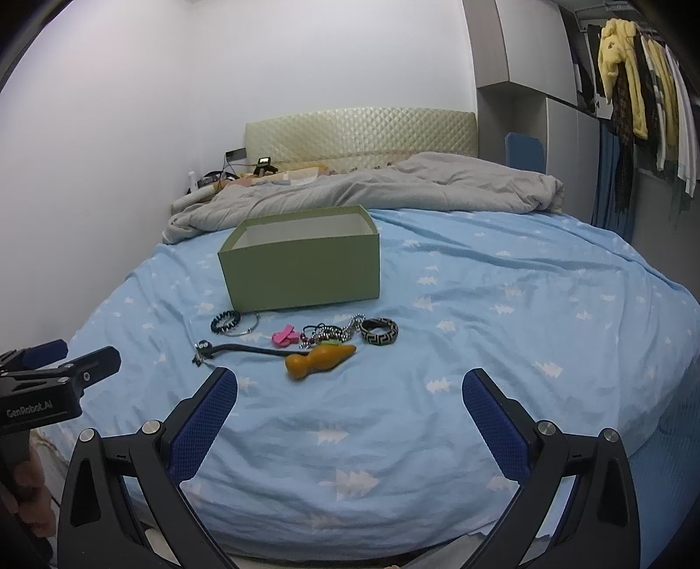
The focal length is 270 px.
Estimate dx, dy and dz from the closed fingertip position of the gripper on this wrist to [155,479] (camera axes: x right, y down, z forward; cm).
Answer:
(-4.8, 1.0, -8.8)

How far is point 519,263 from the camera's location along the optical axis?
0.47 meters

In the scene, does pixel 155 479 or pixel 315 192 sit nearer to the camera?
pixel 155 479

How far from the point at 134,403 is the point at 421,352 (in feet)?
1.21

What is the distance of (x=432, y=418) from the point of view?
224 mm

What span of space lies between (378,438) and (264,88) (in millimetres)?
2181

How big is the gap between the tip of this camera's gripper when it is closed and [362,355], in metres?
0.19

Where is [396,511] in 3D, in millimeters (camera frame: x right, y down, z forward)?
(39, 172, 156)

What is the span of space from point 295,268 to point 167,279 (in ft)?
1.31

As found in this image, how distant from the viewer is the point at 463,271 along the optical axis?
1.543ft

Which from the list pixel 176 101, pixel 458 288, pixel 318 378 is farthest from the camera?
pixel 176 101

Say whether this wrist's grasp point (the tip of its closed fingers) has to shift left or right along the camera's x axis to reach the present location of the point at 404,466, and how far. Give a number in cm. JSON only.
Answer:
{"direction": "right", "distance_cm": 4.7}

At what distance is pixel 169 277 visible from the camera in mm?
559

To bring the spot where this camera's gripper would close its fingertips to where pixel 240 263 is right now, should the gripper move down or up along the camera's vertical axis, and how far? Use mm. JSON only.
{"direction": "up", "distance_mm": 77}

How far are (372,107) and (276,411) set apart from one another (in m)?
2.01

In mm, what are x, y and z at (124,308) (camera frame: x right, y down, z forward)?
(-499, 37, 451)

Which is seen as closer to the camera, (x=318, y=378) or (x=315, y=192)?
(x=318, y=378)

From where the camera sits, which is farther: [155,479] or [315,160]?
[315,160]

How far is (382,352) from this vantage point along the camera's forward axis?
314 mm

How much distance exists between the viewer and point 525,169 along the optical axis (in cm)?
136.7

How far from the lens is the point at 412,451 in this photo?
7.82 inches

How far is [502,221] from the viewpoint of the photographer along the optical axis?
71.6cm

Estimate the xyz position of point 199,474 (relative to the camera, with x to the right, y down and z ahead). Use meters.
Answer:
(-0.140, 0.172, 0.182)

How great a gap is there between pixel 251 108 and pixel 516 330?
6.948 ft

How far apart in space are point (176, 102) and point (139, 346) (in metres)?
1.87

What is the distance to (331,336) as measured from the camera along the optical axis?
34.4 centimetres

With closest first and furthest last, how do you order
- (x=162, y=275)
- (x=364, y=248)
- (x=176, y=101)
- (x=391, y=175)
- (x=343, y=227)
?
(x=364, y=248)
(x=343, y=227)
(x=162, y=275)
(x=391, y=175)
(x=176, y=101)
